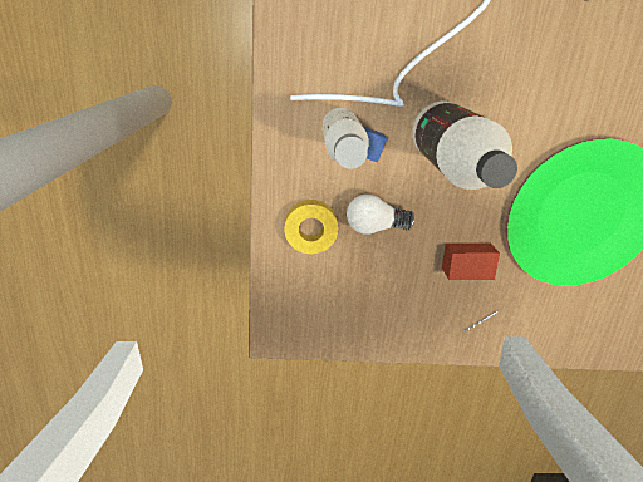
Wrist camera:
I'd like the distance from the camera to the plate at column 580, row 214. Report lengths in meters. 0.587 meters
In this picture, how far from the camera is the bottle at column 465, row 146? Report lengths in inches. 15.9 inches
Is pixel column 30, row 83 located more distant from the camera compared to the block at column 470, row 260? yes
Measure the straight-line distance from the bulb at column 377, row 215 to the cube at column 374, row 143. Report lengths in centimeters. 8.2 centimeters
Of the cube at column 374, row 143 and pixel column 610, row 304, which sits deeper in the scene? pixel column 610, row 304
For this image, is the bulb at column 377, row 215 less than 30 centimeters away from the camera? no
